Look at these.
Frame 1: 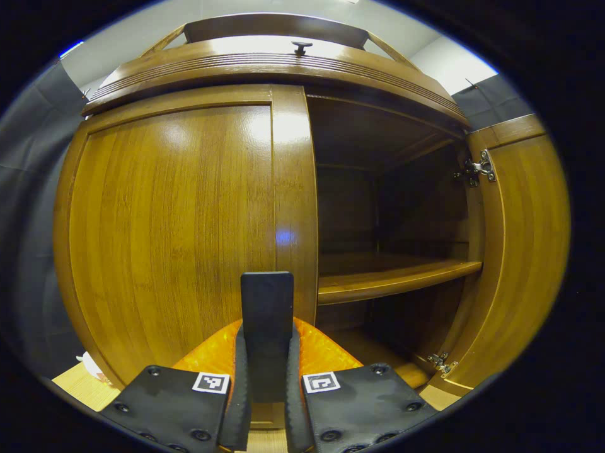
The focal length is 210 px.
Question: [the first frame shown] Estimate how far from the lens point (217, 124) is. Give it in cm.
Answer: That's 14.3 centimetres.

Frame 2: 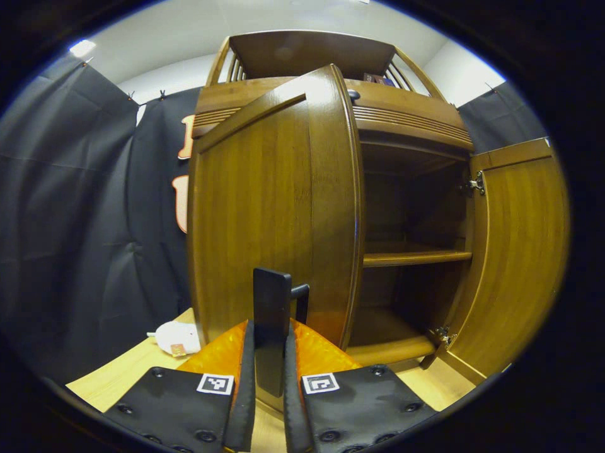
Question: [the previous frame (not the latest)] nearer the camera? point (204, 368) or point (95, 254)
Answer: Closer: point (204, 368)

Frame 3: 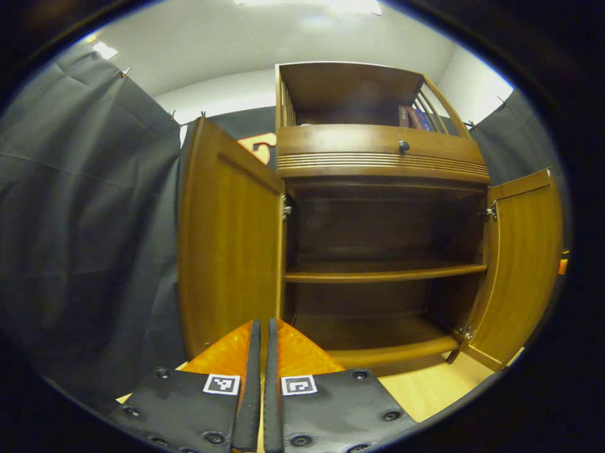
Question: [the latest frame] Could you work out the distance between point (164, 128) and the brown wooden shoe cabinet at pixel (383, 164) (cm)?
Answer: Close to 115.2 centimetres.

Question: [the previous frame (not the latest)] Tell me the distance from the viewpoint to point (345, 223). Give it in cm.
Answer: Close to 13.7 centimetres.

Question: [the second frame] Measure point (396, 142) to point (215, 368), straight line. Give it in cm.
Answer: ~41.2 centimetres

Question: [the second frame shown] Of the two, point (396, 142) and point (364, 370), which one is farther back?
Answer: point (396, 142)

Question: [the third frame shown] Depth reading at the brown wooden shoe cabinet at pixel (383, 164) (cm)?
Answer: Around 38.5 centimetres.

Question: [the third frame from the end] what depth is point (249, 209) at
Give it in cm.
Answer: I'd say 14.6 centimetres.

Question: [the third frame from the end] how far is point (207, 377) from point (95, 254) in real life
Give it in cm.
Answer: I'd say 16.4 centimetres.

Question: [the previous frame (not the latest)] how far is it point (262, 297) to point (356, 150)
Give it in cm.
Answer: That's roughly 12.9 centimetres.

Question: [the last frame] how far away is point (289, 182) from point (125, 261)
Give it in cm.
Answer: approx 75.2 centimetres

